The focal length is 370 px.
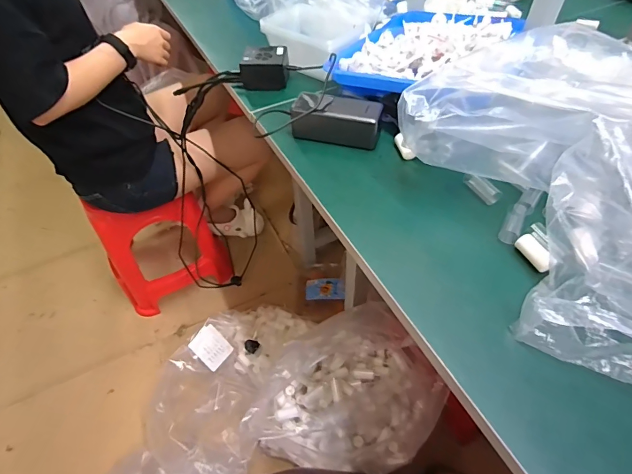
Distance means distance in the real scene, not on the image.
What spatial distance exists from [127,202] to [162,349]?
511 millimetres

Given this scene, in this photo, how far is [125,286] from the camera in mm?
1145

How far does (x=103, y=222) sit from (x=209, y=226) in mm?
291

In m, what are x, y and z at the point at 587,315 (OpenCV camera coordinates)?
(0.224, 0.065, 0.308)

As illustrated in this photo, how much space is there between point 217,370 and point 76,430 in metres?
0.418

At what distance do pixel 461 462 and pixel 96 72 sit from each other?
46.22 inches

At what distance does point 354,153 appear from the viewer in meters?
0.555

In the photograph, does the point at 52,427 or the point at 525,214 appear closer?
the point at 525,214

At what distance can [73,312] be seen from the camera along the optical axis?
1242 mm

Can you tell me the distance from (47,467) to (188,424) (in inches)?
15.95

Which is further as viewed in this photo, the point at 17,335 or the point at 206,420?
the point at 17,335

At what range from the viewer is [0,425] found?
1.034 metres

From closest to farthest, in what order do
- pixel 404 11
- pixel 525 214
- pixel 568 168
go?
pixel 568 168, pixel 525 214, pixel 404 11

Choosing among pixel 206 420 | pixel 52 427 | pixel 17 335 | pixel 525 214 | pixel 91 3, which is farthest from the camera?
pixel 91 3

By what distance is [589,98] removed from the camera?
0.371 m

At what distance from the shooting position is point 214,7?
3.684 feet

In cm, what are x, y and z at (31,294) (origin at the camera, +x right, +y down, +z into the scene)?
(-97.4, 19.9, 127.9)

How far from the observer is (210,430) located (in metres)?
0.920

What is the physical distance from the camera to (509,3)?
87.0 cm

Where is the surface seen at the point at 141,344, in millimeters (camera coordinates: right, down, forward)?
(-538, 331, 1152)

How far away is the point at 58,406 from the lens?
3.503ft

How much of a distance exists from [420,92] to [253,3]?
486 millimetres
